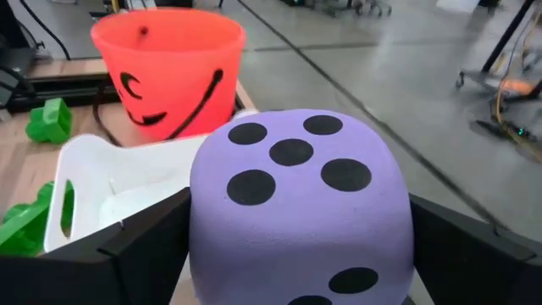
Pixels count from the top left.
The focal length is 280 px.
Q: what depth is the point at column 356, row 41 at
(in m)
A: approximately 3.354 meters
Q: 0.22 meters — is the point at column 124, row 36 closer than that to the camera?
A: no
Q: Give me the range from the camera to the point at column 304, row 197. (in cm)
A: approximately 8.4 centimeters
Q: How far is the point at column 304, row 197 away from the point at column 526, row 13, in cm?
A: approximately 356.7 centimeters
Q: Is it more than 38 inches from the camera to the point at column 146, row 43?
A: no
